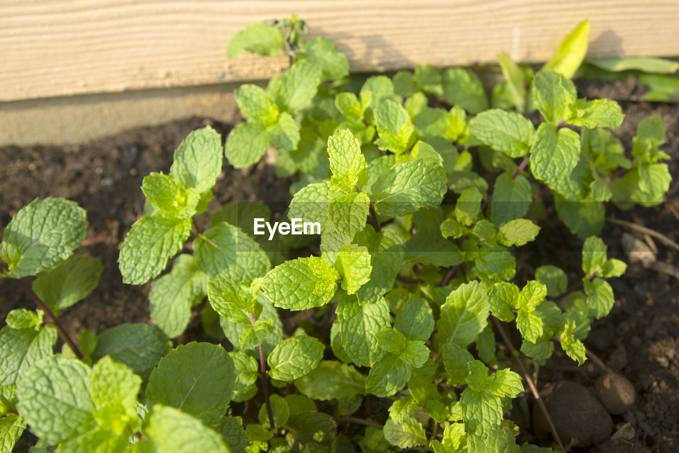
Between the point at (x=206, y=12) and the stone in soil at (x=573, y=415), the one that lies farther from the camera is the point at (x=206, y=12).
Going straight from the stone in soil at (x=573, y=415) to the point at (x=288, y=134) covers 8.5 inches.
The distance of the green leaf at (x=194, y=381) from the plant stem at (x=529, y=382) is about 6.8 inches.
When the green leaf at (x=194, y=381) and the point at (x=18, y=251) are compared by distance to the camera, the closer is the green leaf at (x=194, y=381).
